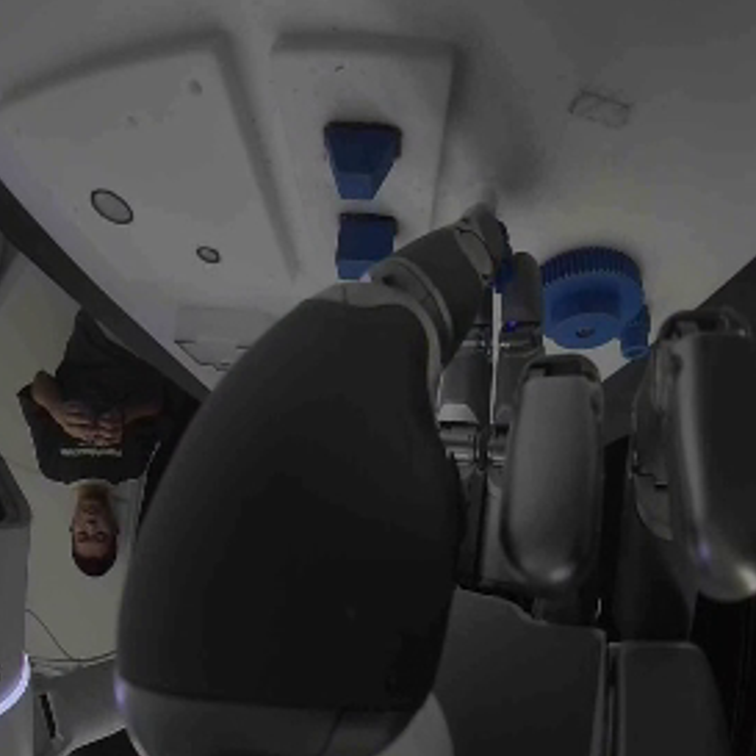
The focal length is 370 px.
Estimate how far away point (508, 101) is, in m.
0.102
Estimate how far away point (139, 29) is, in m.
0.079
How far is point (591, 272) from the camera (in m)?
0.149
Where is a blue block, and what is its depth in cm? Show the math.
Position in the image: (361, 159)
Endpoints: (362, 126), (362, 198)
Size in pixels = 198 - 126 = 72 px
Physical size ~ 1.9 cm
Depth = focal length * physical size / size in pixels = 370 * 1.9 / 72 = 9.8 cm
